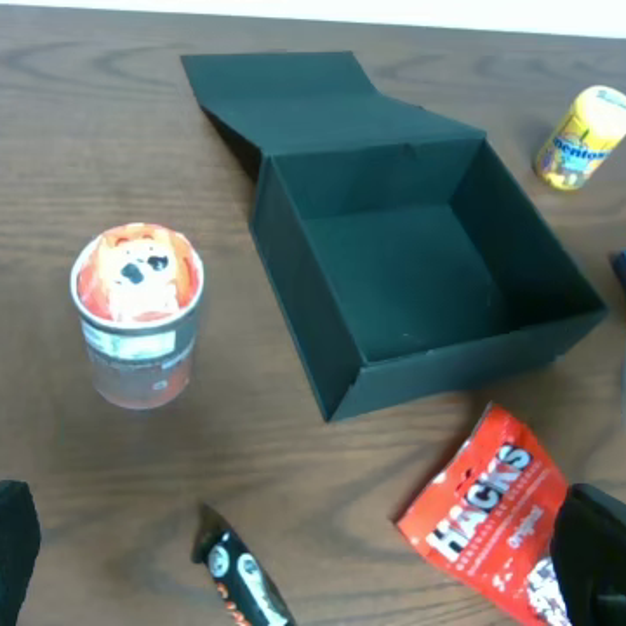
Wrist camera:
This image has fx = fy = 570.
| farther from lens, the container at (138, 275) or the box at (439, 298) | The box |
| the container at (138, 275) breadth | 63 millimetres |
| Euclidean the box at (439, 298)–the container at (138, 275) | 258 millimetres |
